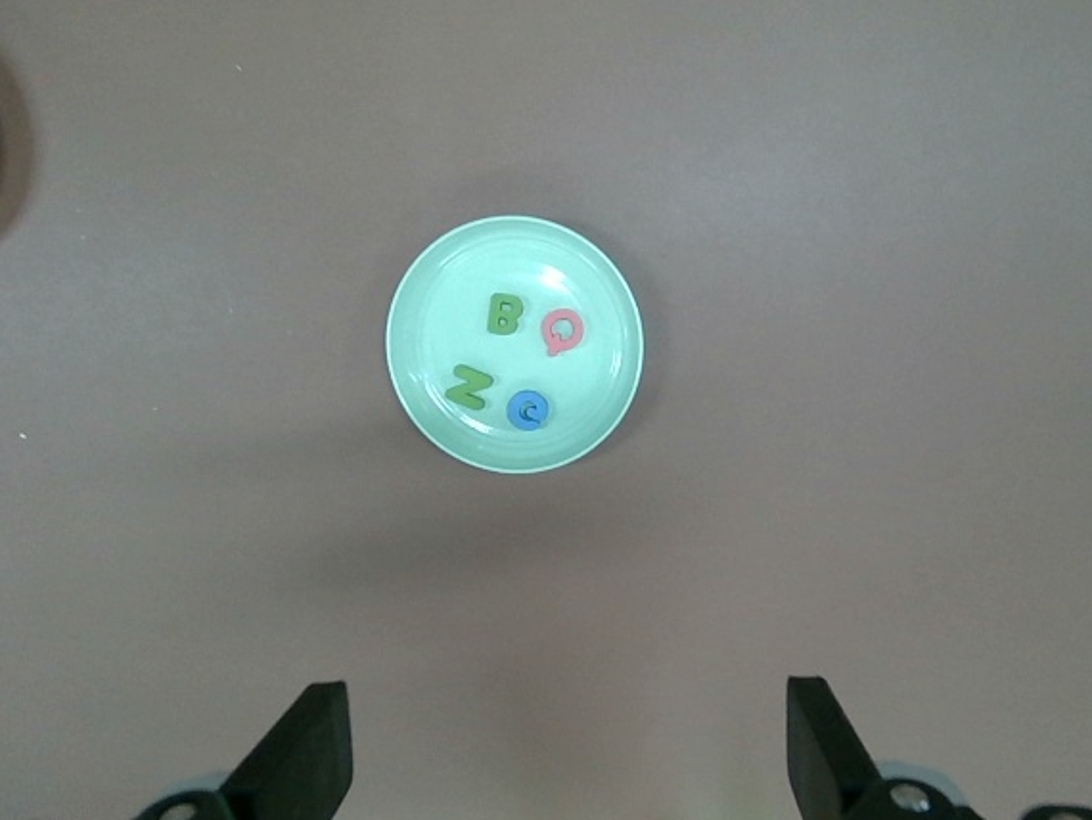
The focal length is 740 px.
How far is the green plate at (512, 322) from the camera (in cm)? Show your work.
True size ≈ 19.8 cm
Opposite edges: (515, 217), (515, 472)
Size in pixels = 472 − 217 = 255 px
Depth = focal length × true size / size in pixels = 740 × 19.8 / 255 = 57.5 cm
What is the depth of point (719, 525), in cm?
62.2
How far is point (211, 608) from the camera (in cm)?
64.2
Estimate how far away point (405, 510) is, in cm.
62.3
